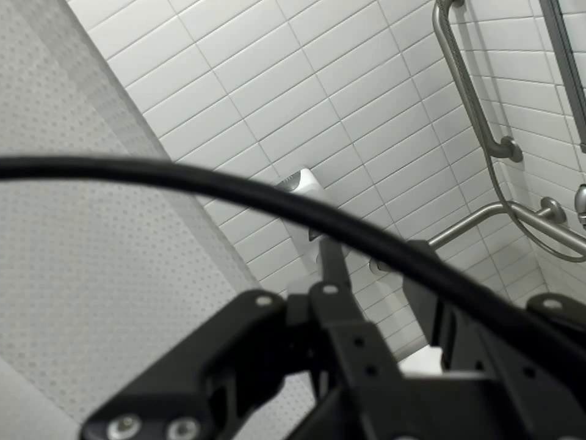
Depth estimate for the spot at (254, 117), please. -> 47.9 inches.
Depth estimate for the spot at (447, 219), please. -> 58.3 inches.
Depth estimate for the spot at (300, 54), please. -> 45.9 inches.
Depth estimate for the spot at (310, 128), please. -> 49.5 inches.
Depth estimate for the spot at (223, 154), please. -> 48.9 inches.
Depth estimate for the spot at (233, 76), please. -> 45.8 inches.
